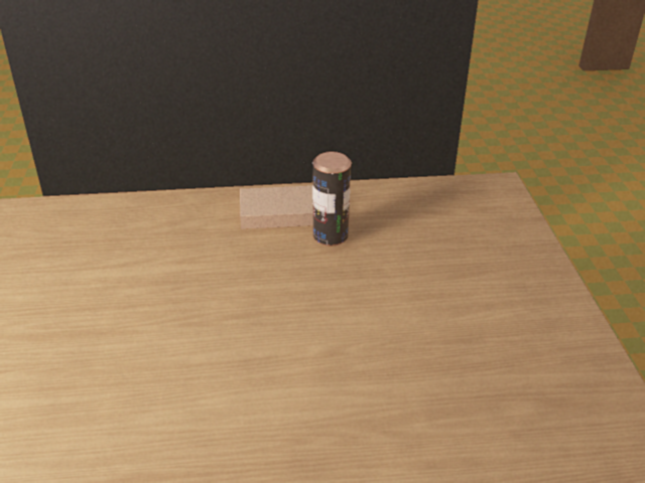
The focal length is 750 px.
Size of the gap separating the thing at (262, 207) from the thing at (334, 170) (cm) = 0.5
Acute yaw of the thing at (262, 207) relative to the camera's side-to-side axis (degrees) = 6
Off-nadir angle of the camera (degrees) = 53
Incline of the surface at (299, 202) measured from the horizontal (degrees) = 0
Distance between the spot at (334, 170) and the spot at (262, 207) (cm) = 16.5
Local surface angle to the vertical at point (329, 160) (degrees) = 90
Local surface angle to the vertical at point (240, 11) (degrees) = 0
